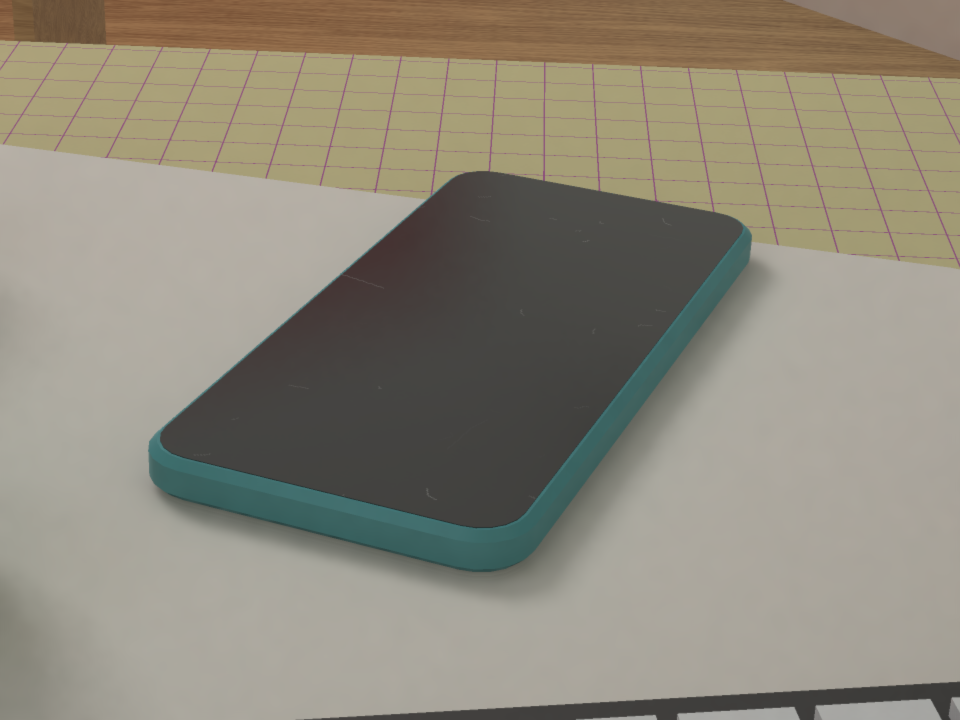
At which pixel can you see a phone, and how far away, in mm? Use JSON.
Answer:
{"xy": [458, 371], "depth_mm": 385}

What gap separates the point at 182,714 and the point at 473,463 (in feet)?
0.24

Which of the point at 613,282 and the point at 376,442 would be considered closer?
the point at 376,442

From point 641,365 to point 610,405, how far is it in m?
0.02

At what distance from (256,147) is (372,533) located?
0.18 metres

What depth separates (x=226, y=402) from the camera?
37.2 cm

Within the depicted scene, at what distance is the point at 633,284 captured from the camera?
421mm

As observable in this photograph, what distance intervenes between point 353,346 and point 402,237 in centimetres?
5.1

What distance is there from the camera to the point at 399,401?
0.37m

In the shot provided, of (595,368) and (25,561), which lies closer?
(25,561)

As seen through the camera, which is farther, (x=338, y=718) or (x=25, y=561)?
(x=25, y=561)

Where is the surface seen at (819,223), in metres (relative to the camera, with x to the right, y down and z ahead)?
(0.076, -0.031, 0.474)

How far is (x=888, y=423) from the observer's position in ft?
1.28

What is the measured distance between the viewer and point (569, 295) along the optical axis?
416 millimetres

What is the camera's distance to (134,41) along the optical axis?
310.6 centimetres

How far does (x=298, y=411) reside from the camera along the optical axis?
37.0cm

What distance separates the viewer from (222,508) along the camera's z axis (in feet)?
1.16

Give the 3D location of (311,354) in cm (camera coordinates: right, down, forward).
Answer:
(-3.1, -0.1, 39.0)
